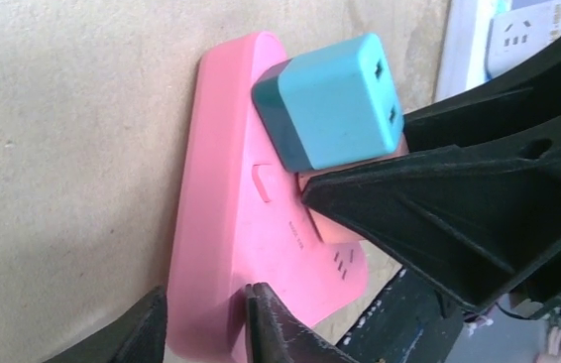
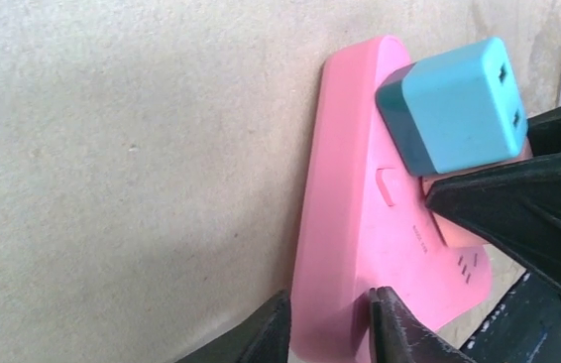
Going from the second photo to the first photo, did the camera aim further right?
yes
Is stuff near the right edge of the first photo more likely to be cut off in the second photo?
yes
